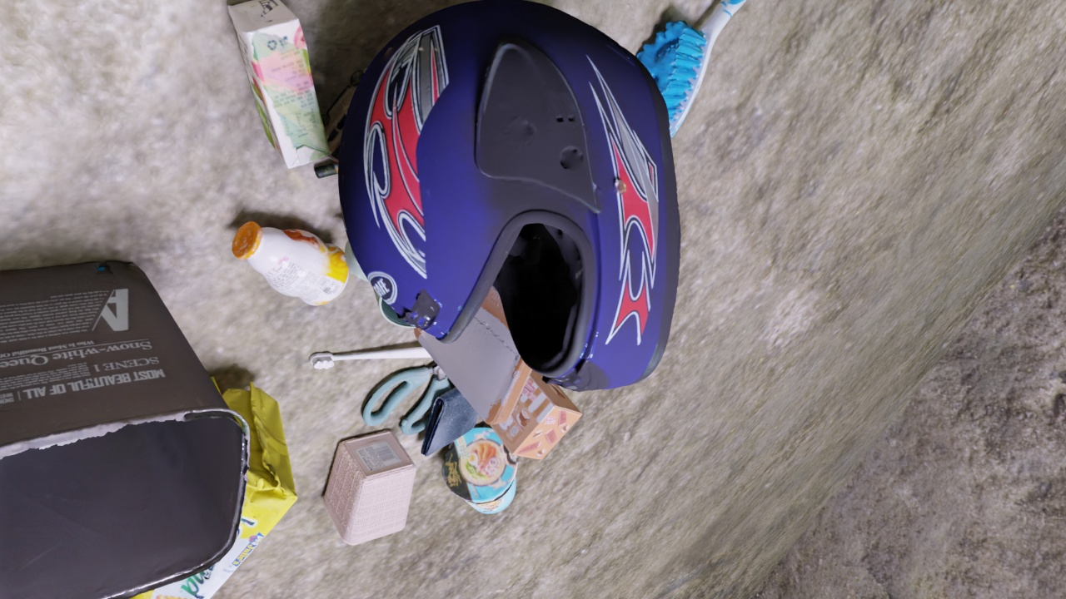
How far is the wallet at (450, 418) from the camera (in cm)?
104.1
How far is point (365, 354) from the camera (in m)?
0.887
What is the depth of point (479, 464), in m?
1.075
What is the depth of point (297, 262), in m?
0.680
